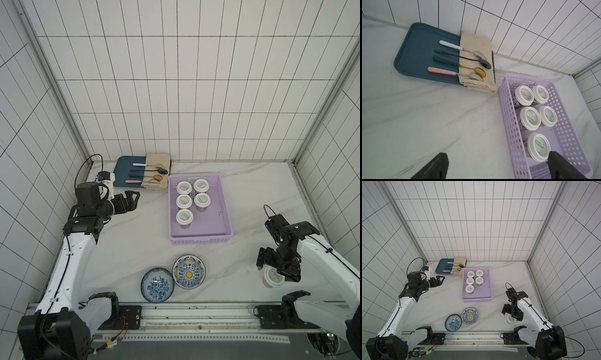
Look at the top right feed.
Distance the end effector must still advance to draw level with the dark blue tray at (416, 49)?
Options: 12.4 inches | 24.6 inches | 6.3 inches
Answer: 12.4 inches
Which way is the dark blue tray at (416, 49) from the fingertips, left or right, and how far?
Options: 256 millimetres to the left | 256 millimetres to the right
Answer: 256 millimetres to the left
